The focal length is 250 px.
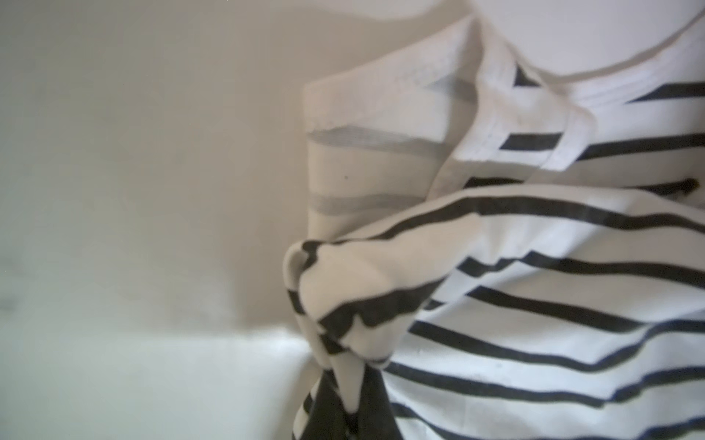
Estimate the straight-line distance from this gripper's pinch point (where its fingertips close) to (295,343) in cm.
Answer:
2.3

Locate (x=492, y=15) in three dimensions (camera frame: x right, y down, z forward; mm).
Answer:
(41, -57, 72)

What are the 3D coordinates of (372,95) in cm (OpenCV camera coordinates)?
(0.6, -3.2, 6.7)

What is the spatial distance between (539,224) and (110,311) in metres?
0.14

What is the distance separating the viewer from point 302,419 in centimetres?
10.3

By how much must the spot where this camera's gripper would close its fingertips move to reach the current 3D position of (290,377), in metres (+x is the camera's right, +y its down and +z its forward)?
(-0.026, 0.012, 0.011)

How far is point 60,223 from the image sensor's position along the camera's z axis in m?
0.07

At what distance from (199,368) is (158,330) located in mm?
21

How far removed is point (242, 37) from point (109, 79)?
0.04 meters

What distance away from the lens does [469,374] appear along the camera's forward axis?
9.9cm

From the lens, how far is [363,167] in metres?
0.07

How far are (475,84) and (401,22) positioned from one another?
27 mm

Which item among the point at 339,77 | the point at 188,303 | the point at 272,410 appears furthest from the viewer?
the point at 272,410

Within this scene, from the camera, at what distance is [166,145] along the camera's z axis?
0.233ft

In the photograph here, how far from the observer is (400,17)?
2.77 inches

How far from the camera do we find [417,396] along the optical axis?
0.10m

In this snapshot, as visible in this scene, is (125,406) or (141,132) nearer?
(141,132)

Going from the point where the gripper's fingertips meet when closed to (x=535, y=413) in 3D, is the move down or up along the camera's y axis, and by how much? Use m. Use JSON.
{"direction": "down", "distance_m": 0.027}

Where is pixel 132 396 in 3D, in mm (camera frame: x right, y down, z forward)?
(-84, 63, 94)

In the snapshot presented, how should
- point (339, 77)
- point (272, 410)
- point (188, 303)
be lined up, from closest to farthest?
1. point (339, 77)
2. point (188, 303)
3. point (272, 410)

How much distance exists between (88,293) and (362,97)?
10.4cm

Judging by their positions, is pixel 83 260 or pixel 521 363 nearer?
pixel 83 260

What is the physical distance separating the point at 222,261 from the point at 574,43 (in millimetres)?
133

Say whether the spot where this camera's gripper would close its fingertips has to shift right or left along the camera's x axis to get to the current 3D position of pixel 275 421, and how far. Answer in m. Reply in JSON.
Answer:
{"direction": "left", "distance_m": 0.034}

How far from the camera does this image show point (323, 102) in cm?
6.6

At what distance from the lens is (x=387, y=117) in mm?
70
